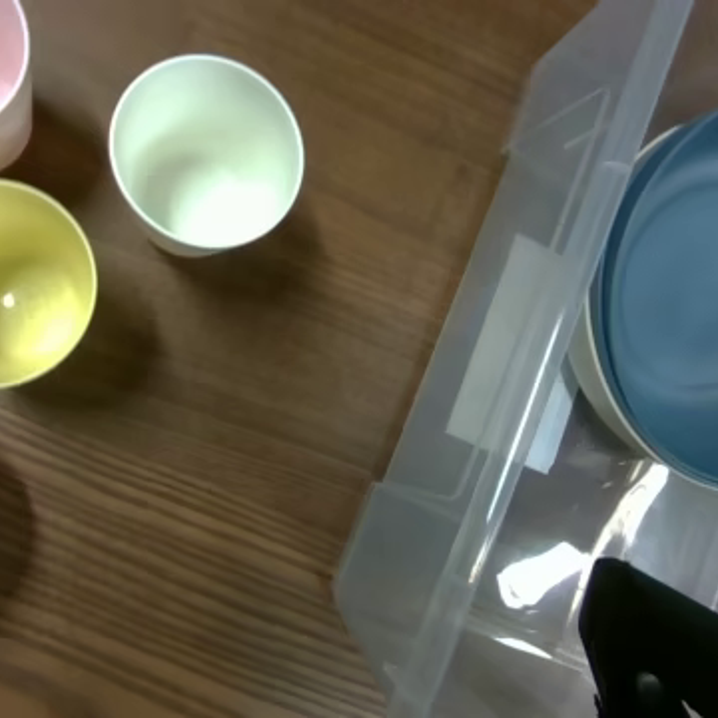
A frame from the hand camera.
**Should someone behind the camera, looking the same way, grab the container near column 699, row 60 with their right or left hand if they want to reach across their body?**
left

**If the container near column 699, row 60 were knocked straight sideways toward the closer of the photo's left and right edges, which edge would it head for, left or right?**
right

